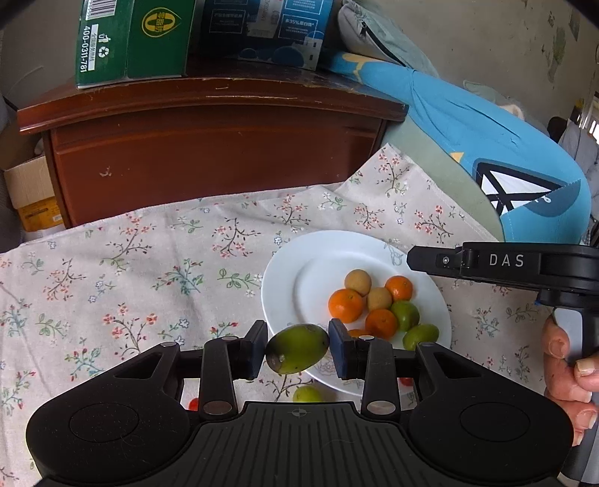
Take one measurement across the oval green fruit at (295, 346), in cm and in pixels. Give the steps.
Actual span ≈ 2.4 cm
Endpoints: (286, 327), (307, 368)
Span in the image = sqrt((307 - 286)^2 + (368 - 327)^2) = 46 px
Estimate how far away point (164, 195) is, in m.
0.31
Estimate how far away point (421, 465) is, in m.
0.04
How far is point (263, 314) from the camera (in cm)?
25.5
